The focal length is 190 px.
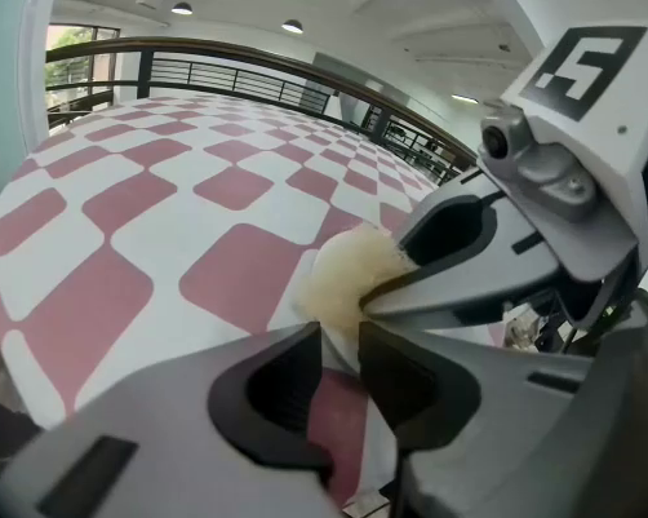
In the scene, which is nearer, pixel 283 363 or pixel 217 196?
pixel 283 363

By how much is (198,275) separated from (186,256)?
20 mm

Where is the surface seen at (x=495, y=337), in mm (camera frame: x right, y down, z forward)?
(182, 93, 165)

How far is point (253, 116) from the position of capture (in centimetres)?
44.0

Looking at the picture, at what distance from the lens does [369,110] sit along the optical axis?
499.1 centimetres

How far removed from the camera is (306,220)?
0.199m

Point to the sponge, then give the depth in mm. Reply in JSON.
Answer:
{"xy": [344, 277], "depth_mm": 111}

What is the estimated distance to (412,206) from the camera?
33.8 centimetres

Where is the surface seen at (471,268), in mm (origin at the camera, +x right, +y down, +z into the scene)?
(66, 6, 74)

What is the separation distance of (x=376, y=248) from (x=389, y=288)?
0.024m

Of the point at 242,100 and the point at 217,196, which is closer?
the point at 217,196

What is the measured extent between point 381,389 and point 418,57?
740.9cm

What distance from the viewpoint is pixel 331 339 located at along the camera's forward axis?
116mm

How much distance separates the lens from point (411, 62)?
12.163 ft

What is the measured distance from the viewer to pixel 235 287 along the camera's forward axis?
4.92 inches

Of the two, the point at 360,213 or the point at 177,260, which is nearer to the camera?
the point at 177,260

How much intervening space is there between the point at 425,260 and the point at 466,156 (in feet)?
5.553

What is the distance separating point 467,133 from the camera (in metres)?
4.554
